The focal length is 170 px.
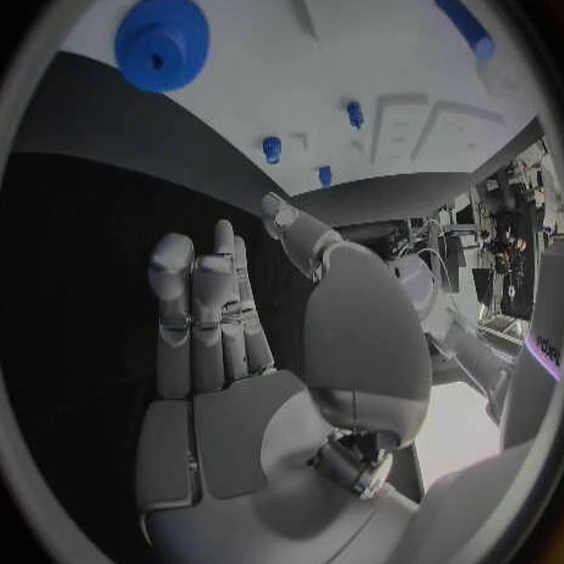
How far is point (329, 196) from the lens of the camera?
360 millimetres

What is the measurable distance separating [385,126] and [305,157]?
0.359 feet

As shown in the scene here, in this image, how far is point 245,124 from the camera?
0.134m

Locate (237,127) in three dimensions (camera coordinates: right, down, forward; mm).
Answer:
(-45, -126, 136)

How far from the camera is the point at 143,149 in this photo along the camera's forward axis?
0.123 m

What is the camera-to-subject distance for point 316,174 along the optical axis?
24.7 cm

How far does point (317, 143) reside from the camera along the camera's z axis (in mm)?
173

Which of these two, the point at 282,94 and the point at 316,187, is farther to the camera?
the point at 316,187

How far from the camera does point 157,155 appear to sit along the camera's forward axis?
0.142 m

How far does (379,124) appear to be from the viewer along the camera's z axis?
125 mm

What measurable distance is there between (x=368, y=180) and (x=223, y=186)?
0.279m

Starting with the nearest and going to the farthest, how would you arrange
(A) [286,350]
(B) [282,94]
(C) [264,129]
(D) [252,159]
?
1. (B) [282,94]
2. (C) [264,129]
3. (D) [252,159]
4. (A) [286,350]

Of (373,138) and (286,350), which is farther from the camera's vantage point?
(286,350)

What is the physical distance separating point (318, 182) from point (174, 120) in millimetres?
243

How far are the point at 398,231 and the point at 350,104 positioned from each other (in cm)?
147.9

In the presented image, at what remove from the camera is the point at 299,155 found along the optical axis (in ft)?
0.645

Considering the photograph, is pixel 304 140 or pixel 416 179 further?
pixel 416 179

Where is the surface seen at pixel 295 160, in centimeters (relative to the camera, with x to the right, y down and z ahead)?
(2.0, -13.7, 20.7)

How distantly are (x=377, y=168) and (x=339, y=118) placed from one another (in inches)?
5.08

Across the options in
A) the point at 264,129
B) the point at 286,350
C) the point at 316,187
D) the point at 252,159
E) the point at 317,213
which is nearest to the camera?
the point at 264,129

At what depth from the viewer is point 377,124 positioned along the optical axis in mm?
129

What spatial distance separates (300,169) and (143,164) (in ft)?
0.736

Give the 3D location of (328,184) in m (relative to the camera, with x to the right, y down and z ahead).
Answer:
(0.072, -0.120, 0.230)
